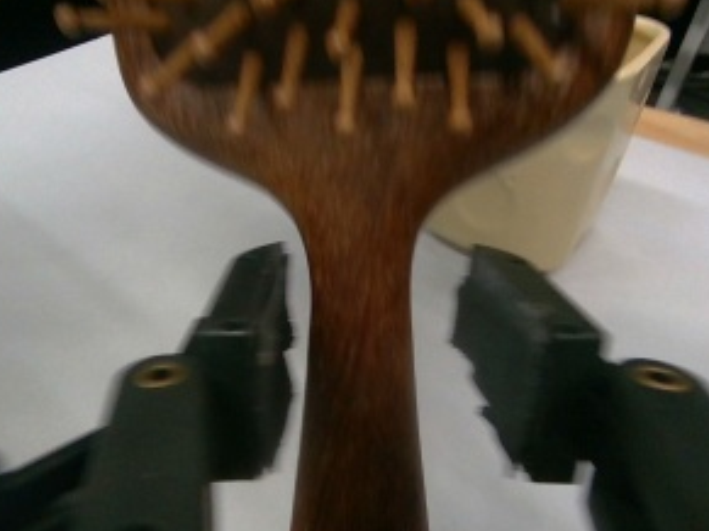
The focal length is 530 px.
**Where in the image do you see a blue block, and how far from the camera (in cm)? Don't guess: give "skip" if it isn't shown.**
skip

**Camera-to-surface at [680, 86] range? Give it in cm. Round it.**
149 cm.

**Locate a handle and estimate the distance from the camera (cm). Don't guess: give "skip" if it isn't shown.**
[356, 371], 8 cm

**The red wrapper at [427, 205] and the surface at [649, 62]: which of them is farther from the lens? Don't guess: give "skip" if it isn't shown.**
skip

